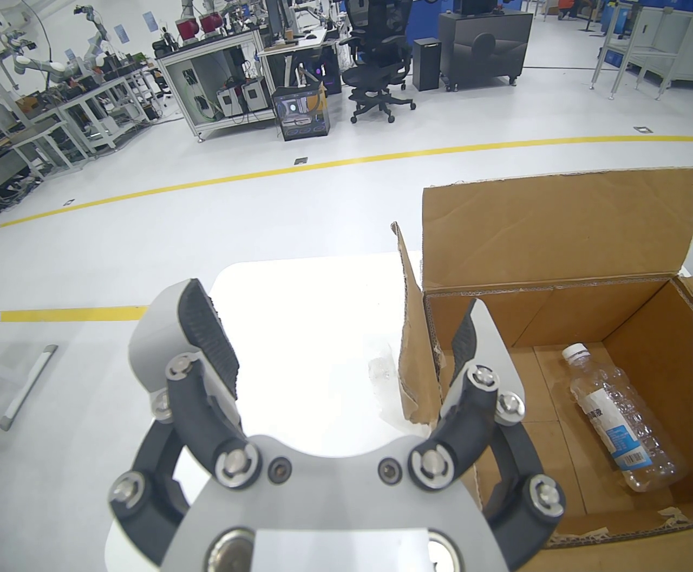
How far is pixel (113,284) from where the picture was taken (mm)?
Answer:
Roughly 1630 millimeters
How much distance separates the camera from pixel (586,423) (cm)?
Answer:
Roughly 32.9 centimeters
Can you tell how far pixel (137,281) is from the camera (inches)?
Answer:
Roughly 63.5 inches
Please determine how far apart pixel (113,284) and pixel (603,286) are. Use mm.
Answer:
Roughly 2234 millimeters
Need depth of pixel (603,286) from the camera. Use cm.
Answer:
Roughly 28.8 centimeters
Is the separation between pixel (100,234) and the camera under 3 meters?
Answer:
Yes
